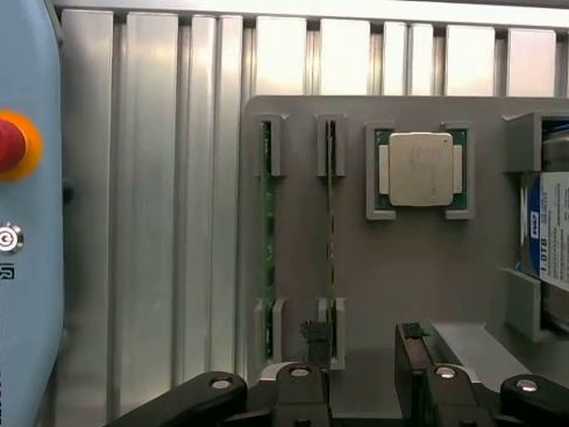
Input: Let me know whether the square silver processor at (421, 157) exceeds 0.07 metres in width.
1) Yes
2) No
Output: 2)
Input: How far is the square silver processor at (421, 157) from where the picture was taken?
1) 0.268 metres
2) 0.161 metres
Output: 1)
